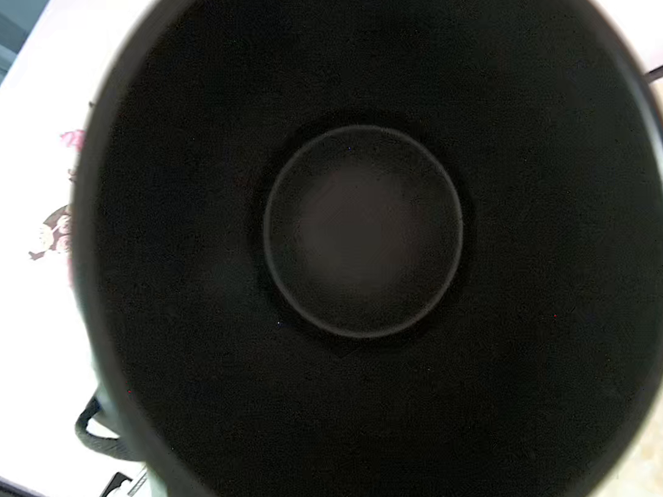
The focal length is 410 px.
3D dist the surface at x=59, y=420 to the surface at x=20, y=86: 52.5 cm
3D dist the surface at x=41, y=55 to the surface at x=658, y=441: 99.6 cm
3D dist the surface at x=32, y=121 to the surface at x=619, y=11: 95.6 cm
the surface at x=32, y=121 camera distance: 74.7 cm
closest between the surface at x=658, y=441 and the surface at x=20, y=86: The surface at x=658, y=441
